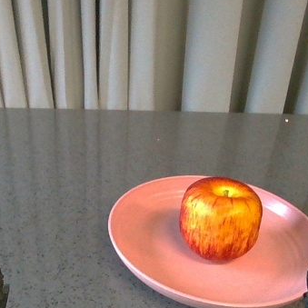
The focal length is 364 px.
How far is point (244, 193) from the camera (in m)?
0.308
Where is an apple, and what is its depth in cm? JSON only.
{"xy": [221, 218], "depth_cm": 29.0}
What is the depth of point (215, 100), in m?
0.710
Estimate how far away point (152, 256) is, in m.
0.330
